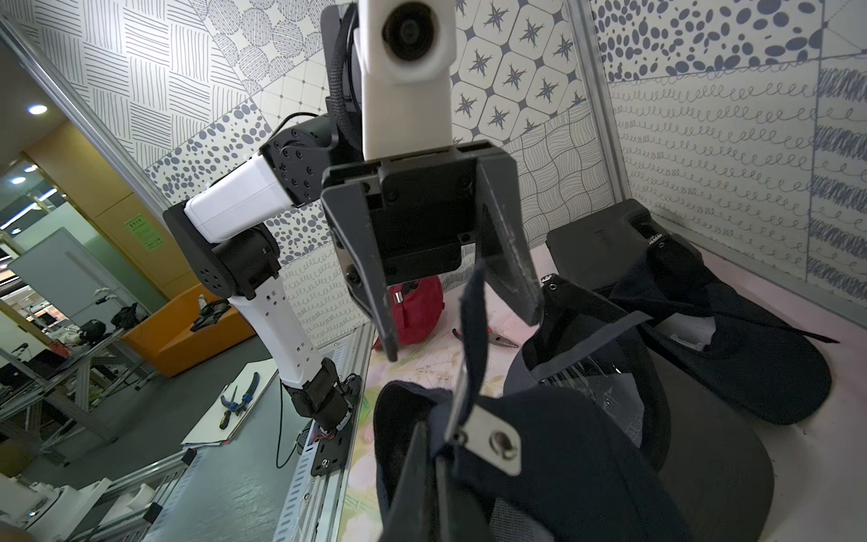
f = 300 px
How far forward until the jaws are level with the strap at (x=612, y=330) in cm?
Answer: Approximately 18.7 cm.
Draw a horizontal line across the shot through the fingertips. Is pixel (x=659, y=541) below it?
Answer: Yes.
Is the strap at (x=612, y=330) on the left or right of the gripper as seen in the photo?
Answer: The strap at (x=612, y=330)? right.
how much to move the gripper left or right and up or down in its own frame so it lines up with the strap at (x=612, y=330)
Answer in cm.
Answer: It's 18.4 cm right and 10.5 cm down in the gripper's frame.
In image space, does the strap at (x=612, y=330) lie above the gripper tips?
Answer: Yes.
